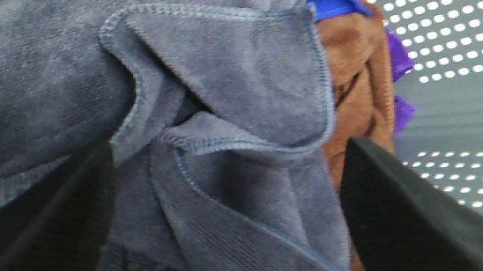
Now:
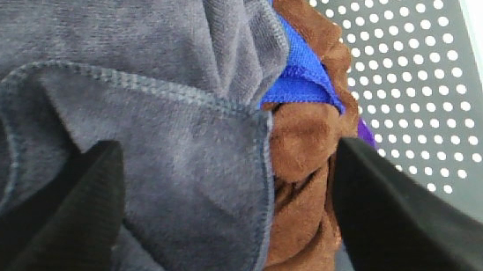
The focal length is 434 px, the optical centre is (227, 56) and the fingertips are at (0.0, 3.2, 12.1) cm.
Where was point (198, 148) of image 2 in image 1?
[260, 52]
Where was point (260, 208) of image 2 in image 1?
[320, 84]
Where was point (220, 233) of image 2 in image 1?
[294, 113]
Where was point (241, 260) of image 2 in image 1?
[315, 127]
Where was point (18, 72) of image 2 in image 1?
[110, 20]
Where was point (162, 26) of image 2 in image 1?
out of view
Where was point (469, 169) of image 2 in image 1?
out of view
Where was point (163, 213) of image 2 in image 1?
[246, 106]
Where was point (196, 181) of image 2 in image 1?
[265, 78]
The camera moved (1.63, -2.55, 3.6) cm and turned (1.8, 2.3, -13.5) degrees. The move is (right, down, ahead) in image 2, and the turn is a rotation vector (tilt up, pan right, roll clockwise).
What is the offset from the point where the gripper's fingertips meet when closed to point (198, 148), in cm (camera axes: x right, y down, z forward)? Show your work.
Same point in image 1: (260, 52)
Lens distortion: small
Without the rotation = (260, 52) rotated by (-1.8, -2.3, 13.5) degrees = (241, 71)
Shift in y = 71 - 148 = -77 px
Pixels from centre = 71 - 56 = 15 px
Depth = (focal length * move down - pixels from centre * move ahead) / shift = (434 * (-2.55) - 15 * 3.6) / (-77) = (-1106.7 - 54) / (-77) = -1160.7 / (-77) = 15.1 cm
Right of the camera = (x - centre x) * depth / focal length = (198 - 227) * 15.1 / 434 = -1.0 cm
Down from the camera = (y - centre y) * depth / focal length = (148 - 56) * 15.1 / 434 = 3.2 cm
Offset = (right, down, depth) - fingertips = (-1.0, 3.2, 15.1) - (0.0, 3.2, 12.1) = (-1.0, 0.0, 3.0) cm
If I closed now, would that point be between the fingertips? no
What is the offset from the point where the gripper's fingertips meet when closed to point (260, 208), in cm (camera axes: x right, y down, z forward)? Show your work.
Same point in image 1: (320, 84)
Lens distortion: small
Without the rotation = (320, 84) rotated by (-1.8, -2.3, 13.5) degrees = (292, 116)
Shift in y = 116 - 208 = -92 px
Pixels from centre = 116 - 56 = 60 px
Depth = (focal length * move down - pixels from centre * move ahead) / shift = (434 * (-2.55) - 60 * 3.6) / (-92) = (-1106.7 - 216) / (-92) = -1322.7 / (-92) = 14.4 cm
Right of the camera = (x - centre x) * depth / focal length = (260 - 227) * 14.4 / 434 = 1.1 cm
Down from the camera = (y - centre y) * depth / focal length = (208 - 56) * 14.4 / 434 = 5.0 cm
Offset = (right, down, depth) - fingertips = (1.1, 5.0, 14.4) - (0.0, 3.2, 12.1) = (1.1, 1.8, 2.3) cm
If I closed now, would that point be between the fingertips? no
